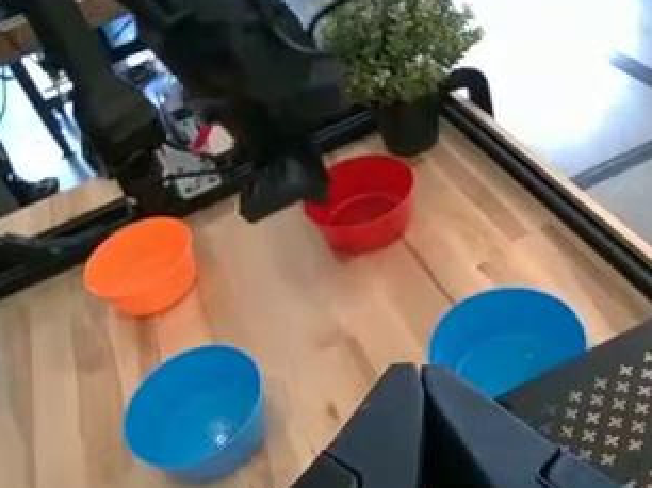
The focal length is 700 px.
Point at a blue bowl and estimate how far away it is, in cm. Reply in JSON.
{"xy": [192, 416], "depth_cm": 59.9}
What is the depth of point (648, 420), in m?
0.349
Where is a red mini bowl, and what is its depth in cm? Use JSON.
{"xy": [359, 220], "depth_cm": 73.3}
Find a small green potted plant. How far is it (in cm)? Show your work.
Pixel: (401, 33)
Opposite edges: (327, 20), (449, 72)
Apparent size = √((449 − 327)² + (72 − 20)²) = 133 px
Actual size ≈ 13.0 cm
Depth = focal length × actual size ÷ apparent size = 700 × 13.0 ÷ 133 = 68.4 cm
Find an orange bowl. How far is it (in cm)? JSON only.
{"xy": [141, 265], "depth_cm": 75.3}
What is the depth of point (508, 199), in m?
0.709
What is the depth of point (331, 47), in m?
0.690
